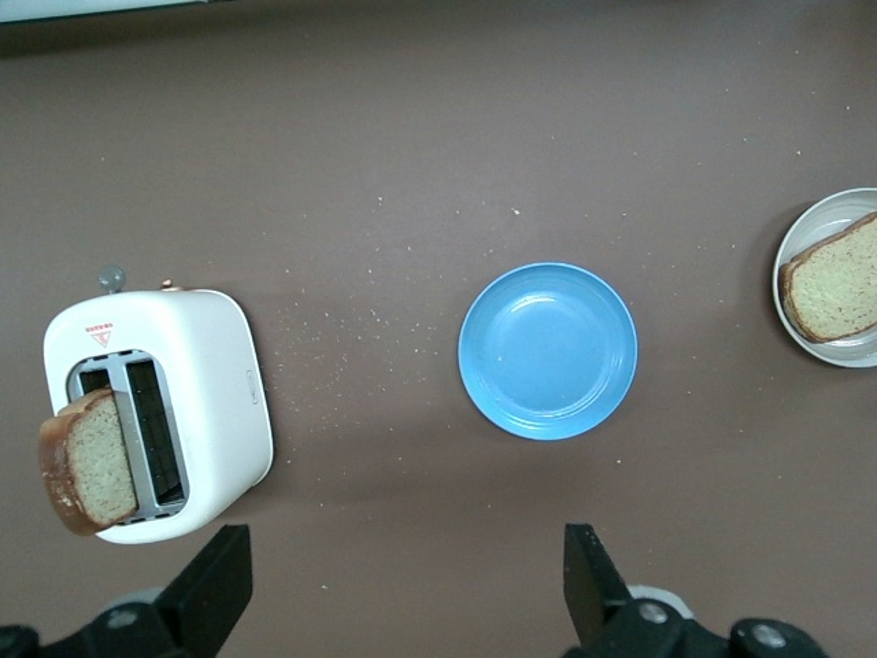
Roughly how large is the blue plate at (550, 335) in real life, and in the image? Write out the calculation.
Physical size ≈ 19.6 cm
Edges: (459, 351), (636, 351)
Size in pixels = 636 - 459 = 177 px
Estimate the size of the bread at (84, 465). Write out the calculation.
Physical size ≈ 10.2 cm
Edges: (70, 404), (99, 530)
Size in pixels = sqrt((99 - 70)^2 + (530 - 404)^2) = 129 px
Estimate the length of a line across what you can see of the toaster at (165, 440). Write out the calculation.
Physical size ≈ 21.5 cm
Edges: (135, 291), (185, 532)
Size in pixels = sqrt((185 - 135)^2 + (532 - 291)^2) = 246 px
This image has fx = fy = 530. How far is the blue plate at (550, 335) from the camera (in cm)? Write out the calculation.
Depth = focal length * physical size / size in pixels = 530 * 19.6 / 177 = 58.7 cm
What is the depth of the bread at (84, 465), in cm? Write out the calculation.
Depth = focal length * physical size / size in pixels = 530 * 10.2 / 129 = 41.9 cm
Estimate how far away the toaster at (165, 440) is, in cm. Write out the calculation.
Depth = focal length * physical size / size in pixels = 530 * 21.5 / 246 = 46.3 cm
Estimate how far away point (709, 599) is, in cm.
62.8
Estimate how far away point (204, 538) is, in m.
0.63
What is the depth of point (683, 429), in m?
0.62
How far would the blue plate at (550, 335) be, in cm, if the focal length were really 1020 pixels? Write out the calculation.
Depth = focal length * physical size / size in pixels = 1020 * 19.6 / 177 = 112.9 cm
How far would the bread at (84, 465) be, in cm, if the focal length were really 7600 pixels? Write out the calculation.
Depth = focal length * physical size / size in pixels = 7600 * 10.2 / 129 = 600.9 cm
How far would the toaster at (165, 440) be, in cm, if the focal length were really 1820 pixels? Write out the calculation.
Depth = focal length * physical size / size in pixels = 1820 * 21.5 / 246 = 159.1 cm
